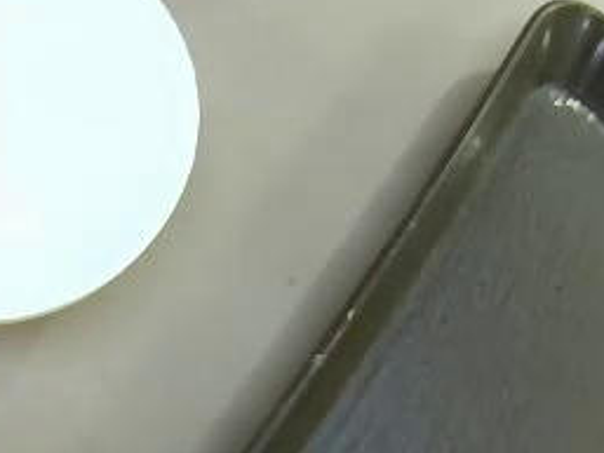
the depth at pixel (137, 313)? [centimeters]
It's 25.2 cm away.
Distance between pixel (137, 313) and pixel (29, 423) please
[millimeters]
They're about 47 mm apart.
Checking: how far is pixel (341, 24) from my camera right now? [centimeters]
Depth: 29.8 cm.
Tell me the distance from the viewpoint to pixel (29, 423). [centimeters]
Looks like 23.5 cm.
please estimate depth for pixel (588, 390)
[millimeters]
It's 284 mm away.
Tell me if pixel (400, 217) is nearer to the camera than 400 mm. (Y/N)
Y
